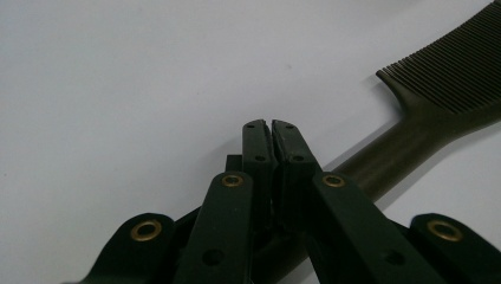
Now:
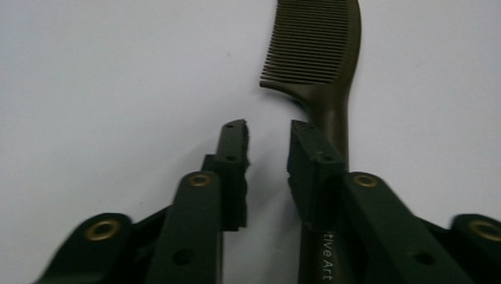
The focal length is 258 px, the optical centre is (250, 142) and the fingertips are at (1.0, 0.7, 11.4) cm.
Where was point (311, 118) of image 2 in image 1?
[395, 129]
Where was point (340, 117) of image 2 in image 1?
[427, 145]
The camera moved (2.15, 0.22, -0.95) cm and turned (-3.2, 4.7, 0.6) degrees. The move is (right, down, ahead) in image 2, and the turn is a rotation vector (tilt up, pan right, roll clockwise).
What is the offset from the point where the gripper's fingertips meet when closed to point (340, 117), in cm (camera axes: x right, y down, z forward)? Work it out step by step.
Match in image 1: (427, 145)
Lens distortion: small
Corrected for the turn = (427, 145) rotated by (3.2, -4.7, -0.6) degrees = (398, 129)
Shift in x = 398 - 340 = 58 px
Pixels from centre = 398 - 250 = 148 px
Depth = (focal length × move right - pixels from centre × move ahead) / shift = (258 × 2.15 - 148 × (-0.95)) / 58 = (554.7 - (-140.6)) / 58 = 695.3 / 58 = 12.0 cm
Right of the camera = (x - centre x) × depth / focal length = (340 - 250) × 12.0 / 258 = 4.2 cm
Down from the camera = (y - centre y) × depth / focal length = (117 - 142) × 12.0 / 258 = -1.2 cm
From the fingertips = (right, down, depth) - fingertips = (4.2, -1.2, 12.0) - (1.0, 0.7, 11.4) = (3.2, -1.9, 0.6) cm
If I closed now, would that point be between the fingertips? maybe
